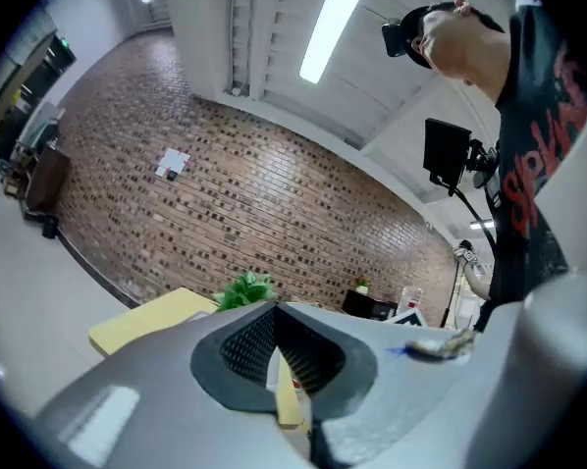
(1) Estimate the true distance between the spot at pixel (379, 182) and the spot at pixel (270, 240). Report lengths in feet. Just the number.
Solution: 5
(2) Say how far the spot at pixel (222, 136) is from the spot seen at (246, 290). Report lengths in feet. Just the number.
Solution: 5
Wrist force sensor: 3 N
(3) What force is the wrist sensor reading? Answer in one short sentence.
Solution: The wrist force sensor reads 3 N.
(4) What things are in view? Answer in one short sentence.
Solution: There is a green plant, a flat yellow object, a person in a dark shirt with red lettering, a black device on an arm, and a long ceiling light.
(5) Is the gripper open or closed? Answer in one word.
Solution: Open
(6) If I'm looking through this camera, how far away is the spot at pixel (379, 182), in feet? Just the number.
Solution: 6
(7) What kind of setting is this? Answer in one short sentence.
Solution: It is an indoor room with a brick wall and a white ceiling.
